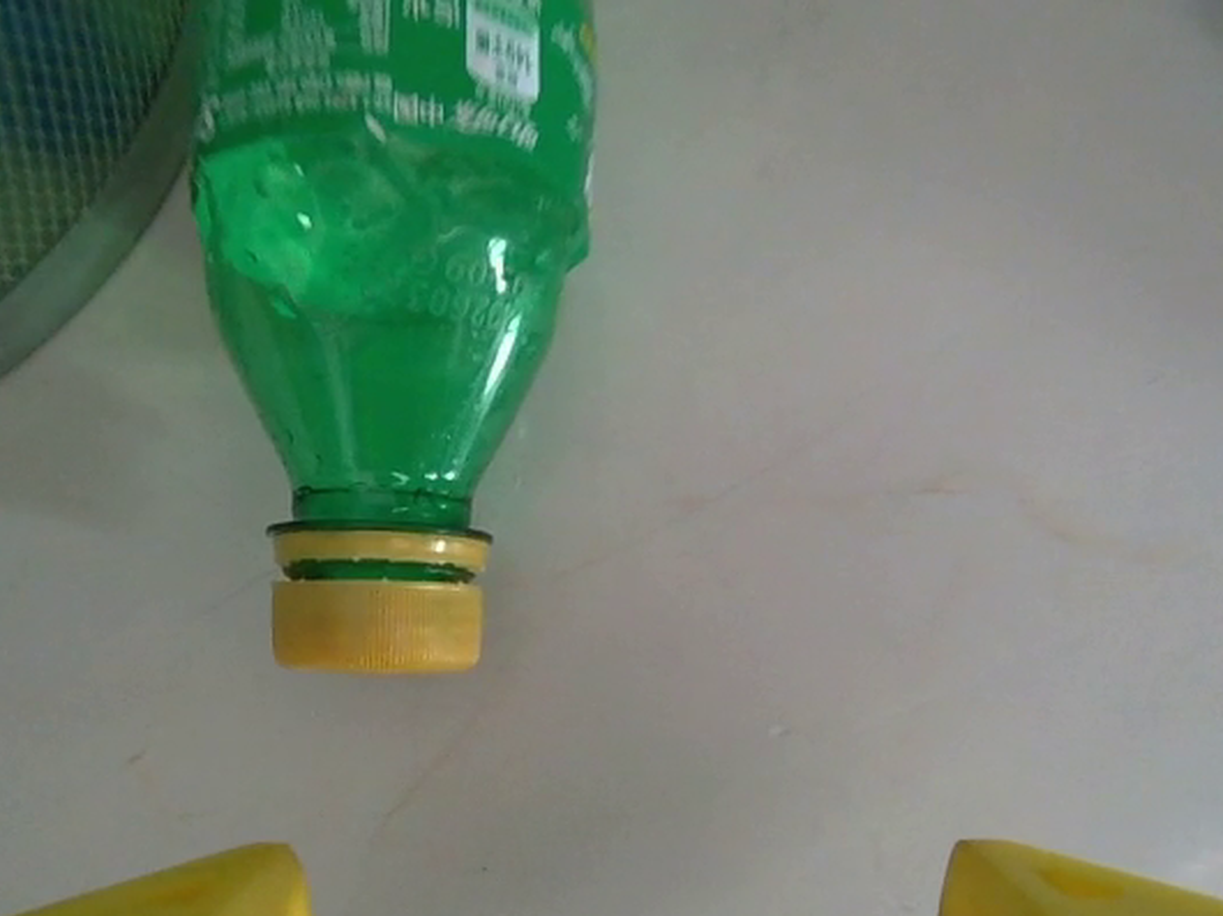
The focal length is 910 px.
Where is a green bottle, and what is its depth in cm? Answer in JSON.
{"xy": [393, 171], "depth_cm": 11.2}
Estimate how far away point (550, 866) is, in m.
0.15
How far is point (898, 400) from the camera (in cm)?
16.8
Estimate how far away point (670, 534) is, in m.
0.16
